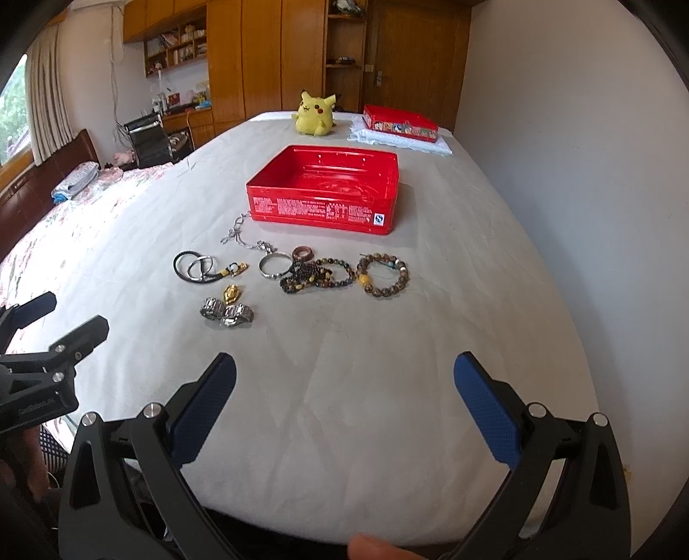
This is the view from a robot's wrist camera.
Compared with the surface at <310, 262>, the surface at <513, 219> is farther from the lens by one hundred forty-four millimetres.
From the viewpoint of this photo, the surface at <322, 149> is five hundred thirty-eight millimetres away.
Weighing the surface at <247, 345> against the surface at <510, 174> for camera distance, the nearer is the surface at <247, 345>.
The estimated depth of the surface at <464, 315> from the camera is three hundred ten millimetres.
By my estimate, the surface at <226, 91> is one thousand seven hundred seventy-eight millimetres from the camera.
